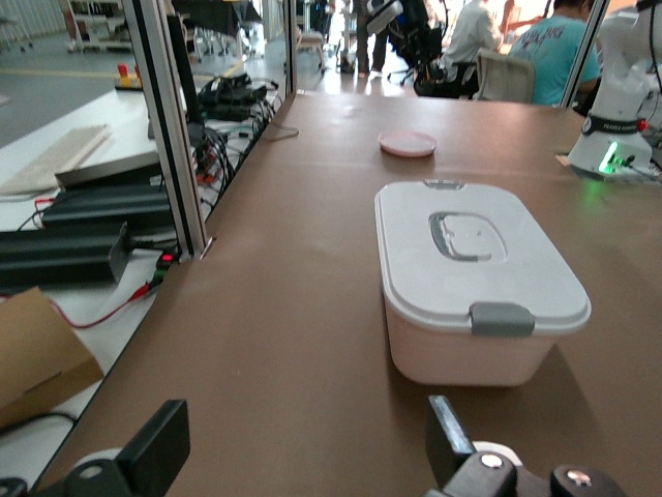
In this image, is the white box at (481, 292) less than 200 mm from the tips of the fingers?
No.
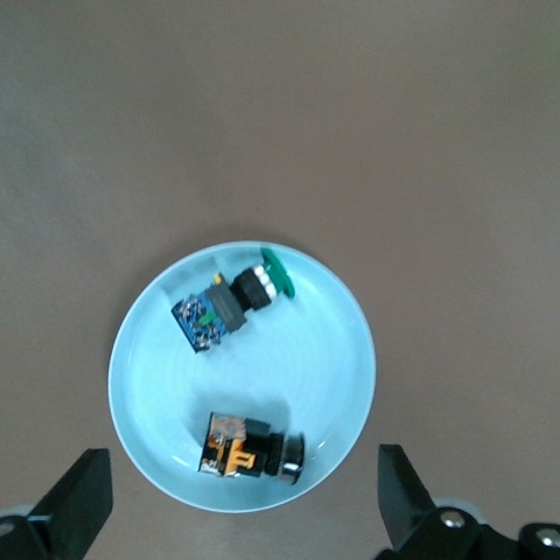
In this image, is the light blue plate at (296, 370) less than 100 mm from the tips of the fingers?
No.
